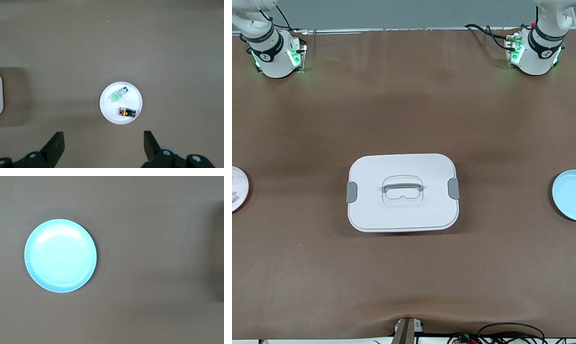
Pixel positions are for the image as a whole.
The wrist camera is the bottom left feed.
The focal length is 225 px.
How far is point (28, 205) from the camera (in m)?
0.567
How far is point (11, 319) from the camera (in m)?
0.626
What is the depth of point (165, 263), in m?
0.577
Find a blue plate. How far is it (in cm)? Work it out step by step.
Location: (61, 255)
Edge pixels: (60, 219), (60, 292)
Size in pixels = 292 − 219 = 73 px
Real size ≈ 18.7 cm
Depth = focal length × real size / size in pixels = 225 × 18.7 / 73 = 57.6 cm
